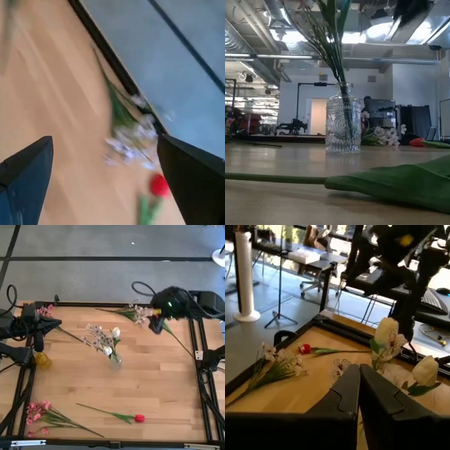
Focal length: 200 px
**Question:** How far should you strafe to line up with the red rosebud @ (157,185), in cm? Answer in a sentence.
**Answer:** The side offset from the fingertips to the red rosebud @ (157,185) works out to 14.8 centimetres right.

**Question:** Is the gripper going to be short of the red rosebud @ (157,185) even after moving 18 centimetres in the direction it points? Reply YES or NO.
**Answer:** YES.

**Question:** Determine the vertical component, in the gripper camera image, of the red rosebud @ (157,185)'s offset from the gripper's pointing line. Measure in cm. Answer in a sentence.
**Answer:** In end-effector coordinates, the vertical delta from the gripper's pointing axis to the red rosebud @ (157,185) is 24.4 centimetres down.

